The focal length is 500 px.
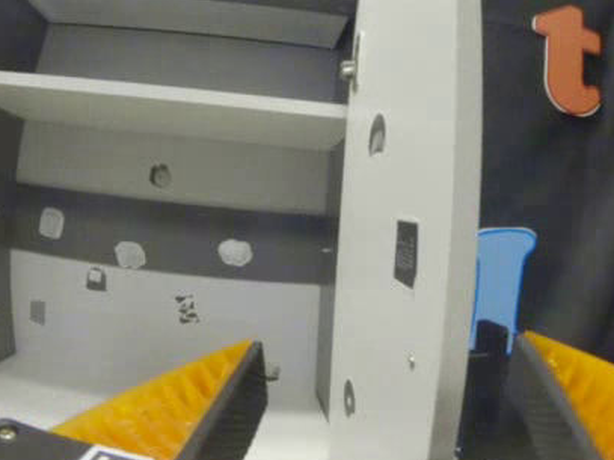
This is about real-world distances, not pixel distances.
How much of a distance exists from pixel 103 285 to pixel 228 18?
1.538 feet

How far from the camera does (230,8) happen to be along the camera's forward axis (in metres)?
0.544

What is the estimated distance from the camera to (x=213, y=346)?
702 mm

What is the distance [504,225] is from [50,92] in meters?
0.795

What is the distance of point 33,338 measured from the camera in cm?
65.5

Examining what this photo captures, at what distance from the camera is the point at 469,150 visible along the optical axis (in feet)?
0.702

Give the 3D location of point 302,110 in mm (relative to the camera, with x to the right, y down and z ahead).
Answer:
(-6, -131, 455)

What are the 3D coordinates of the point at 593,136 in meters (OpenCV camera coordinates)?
(0.614, -0.209, 0.880)

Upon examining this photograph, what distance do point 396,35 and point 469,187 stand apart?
6.72 inches

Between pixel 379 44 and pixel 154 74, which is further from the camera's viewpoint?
pixel 154 74

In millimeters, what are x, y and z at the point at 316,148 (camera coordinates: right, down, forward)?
(12, -131, 674)

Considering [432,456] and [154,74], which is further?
[154,74]

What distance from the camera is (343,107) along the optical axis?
18.24 inches

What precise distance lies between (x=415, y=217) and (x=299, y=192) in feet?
1.465

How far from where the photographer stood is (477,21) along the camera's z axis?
8.46 inches

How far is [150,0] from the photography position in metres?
0.526

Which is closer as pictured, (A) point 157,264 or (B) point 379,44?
(B) point 379,44

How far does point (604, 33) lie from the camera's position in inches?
34.34

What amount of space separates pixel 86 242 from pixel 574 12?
1.102 metres

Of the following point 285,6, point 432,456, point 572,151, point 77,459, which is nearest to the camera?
point 77,459

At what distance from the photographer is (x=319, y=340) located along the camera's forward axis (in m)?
0.705

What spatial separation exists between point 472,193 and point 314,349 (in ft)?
1.846

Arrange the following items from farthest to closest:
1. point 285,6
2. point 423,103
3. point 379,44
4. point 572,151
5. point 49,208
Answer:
point 572,151, point 49,208, point 285,6, point 379,44, point 423,103
